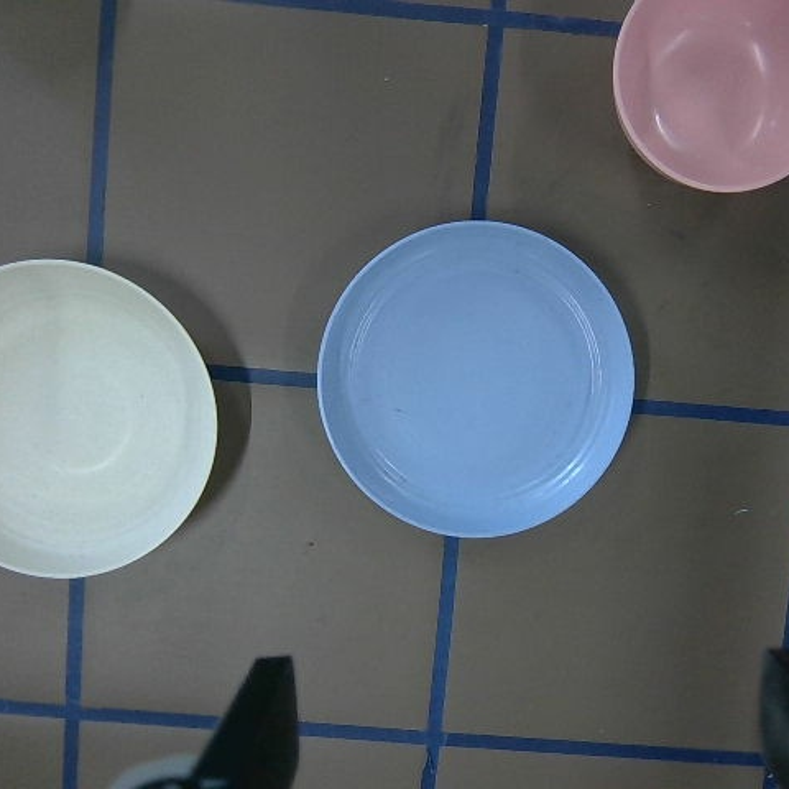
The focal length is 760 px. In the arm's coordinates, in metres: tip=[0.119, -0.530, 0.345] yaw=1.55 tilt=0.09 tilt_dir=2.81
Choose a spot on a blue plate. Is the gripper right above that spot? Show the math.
Blue plate: at (477, 378)
Spot straight below the gripper: (473, 469)
Error right in the image: about 0.005 m
Error up in the image: about 0.060 m
Image right, in the arm's axes = (cos(yaw), sin(yaw)) = (cos(1.55), sin(1.55)) = (0.021, 1.000)
Image up, in the arm's axes = (-sin(yaw), cos(yaw)) = (-1.000, 0.021)
Move = error right * image right + error up * image up = 0.005 * (0.021, 1.000) + 0.060 * (-1.000, 0.021) = (-0.060, 0.006) m
Target = tip + move = (0.119, -0.530) + (-0.060, 0.006) = (0.059, -0.524) m
Distance to move = sqrt((-0.060)^2 + 0.006^2) = 0.060 m
Lined up (within 0.02 m)? 0.060 >= 0.02, so no
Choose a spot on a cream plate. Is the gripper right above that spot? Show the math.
Cream plate: at (63, 419)
Spot straight below the gripper: (473, 469)
Error right in the image: about -0.266 m
Error up in the image: about 0.040 m
Image right, in the arm's axes = (cos(yaw), sin(yaw)) = (cos(1.55), sin(1.55)) = (0.021, 1.000)
Image up, in the arm's axes = (-sin(yaw), cos(yaw)) = (-1.000, 0.021)
Move = error right * image right + error up * image up = -0.266 * (0.021, 1.000) + 0.040 * (-1.000, 0.021) = (-0.046, -0.265) m
Target = tip + move = (0.119, -0.530) + (-0.046, -0.265) = (0.073, -0.795) m
Distance to move = sqrt((-0.046)^2 + (-0.265)^2) = 0.269 m
Lined up (within 0.02 m)? 0.269 >= 0.02, so no
